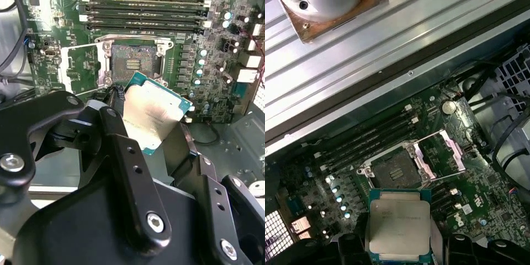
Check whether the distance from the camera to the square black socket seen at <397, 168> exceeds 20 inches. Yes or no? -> no
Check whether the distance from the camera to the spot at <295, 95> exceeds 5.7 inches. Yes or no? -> yes
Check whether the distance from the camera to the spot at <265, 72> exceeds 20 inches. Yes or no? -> no
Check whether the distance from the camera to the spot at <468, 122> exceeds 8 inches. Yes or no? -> yes
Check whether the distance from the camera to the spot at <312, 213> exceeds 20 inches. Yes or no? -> no
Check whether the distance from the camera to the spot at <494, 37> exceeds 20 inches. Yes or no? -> no
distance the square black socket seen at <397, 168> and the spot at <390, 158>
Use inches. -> 0.7
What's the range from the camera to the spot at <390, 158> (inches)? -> 12.8
